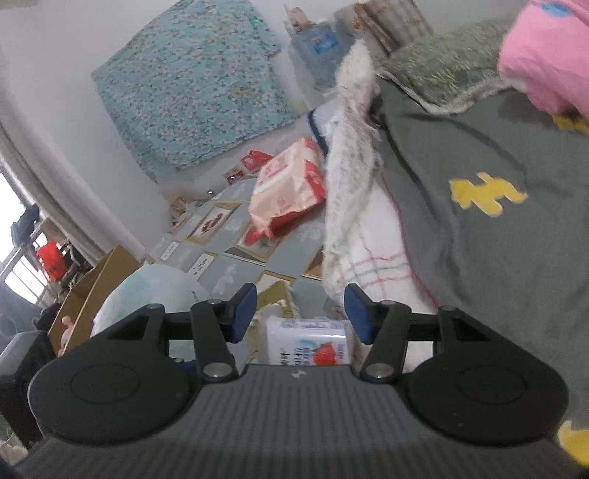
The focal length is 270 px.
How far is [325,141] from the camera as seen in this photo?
493mm

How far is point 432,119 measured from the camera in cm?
35.0

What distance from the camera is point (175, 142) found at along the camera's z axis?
1.853 m

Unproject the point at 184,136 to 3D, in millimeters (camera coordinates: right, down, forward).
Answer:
(-843, -647, 1841)

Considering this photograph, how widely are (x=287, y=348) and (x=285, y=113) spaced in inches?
72.22

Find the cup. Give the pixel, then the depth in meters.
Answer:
(307, 343), 0.174 meters

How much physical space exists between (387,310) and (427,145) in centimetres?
27.8

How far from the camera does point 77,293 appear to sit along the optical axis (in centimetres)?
57.8

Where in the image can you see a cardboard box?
(92,287)

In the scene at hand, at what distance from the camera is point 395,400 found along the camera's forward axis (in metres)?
0.046

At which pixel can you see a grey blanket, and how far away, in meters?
(479,184), 0.227 meters

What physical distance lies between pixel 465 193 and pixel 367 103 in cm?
19.5

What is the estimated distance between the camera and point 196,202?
2.076m

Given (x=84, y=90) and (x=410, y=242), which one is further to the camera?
(x=84, y=90)

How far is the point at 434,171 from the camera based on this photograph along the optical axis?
263 millimetres

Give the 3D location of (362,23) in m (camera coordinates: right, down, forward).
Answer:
(0.379, -1.215, 1.313)

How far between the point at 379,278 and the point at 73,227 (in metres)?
2.016

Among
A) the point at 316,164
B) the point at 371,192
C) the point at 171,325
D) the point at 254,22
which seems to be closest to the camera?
the point at 171,325

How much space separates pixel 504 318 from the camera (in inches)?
5.08

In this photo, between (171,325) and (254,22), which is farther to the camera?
(254,22)
